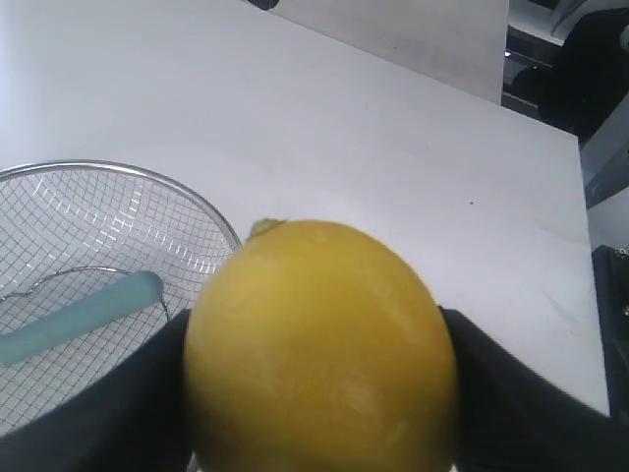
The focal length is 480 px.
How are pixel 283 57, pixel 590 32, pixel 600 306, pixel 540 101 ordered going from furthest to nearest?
pixel 540 101
pixel 590 32
pixel 283 57
pixel 600 306

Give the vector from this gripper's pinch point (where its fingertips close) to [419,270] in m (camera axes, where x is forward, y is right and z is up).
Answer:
(0.283, 0.086, -0.016)

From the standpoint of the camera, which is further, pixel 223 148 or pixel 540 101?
pixel 540 101

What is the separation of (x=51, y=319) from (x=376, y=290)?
25.8 centimetres

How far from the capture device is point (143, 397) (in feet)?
0.256

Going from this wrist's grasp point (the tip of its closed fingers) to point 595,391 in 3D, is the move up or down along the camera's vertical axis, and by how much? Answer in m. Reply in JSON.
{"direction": "down", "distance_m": 0.101}

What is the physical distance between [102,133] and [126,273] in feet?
0.503

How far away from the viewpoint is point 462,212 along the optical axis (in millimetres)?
461

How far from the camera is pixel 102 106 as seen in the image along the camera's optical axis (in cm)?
43.8

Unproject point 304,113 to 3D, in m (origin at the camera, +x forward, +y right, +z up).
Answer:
(0.500, -0.010, 0.103)

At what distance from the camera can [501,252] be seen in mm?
439

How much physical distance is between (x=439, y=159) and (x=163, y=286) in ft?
1.026

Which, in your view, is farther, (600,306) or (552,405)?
(600,306)

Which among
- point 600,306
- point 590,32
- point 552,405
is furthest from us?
point 590,32

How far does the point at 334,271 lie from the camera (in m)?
0.090

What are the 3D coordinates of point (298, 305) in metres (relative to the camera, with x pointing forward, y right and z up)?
(0.086, -0.003, -0.016)

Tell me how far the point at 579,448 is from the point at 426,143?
47.5 centimetres

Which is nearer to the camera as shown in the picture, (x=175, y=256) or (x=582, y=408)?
(x=582, y=408)

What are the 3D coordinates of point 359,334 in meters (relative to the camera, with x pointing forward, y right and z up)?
(0.085, 0.008, -0.021)

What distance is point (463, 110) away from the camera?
575 mm

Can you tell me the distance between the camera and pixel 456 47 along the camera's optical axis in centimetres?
69.8

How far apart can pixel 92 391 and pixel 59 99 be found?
0.419 meters

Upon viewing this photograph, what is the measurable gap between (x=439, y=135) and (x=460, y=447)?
18.49 inches

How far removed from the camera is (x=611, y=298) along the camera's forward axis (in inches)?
16.28

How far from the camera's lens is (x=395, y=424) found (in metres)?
0.081

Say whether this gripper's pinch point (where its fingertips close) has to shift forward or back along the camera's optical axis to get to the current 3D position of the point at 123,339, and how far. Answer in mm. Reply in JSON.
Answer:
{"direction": "forward", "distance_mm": 183}

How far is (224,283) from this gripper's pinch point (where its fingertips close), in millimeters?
36
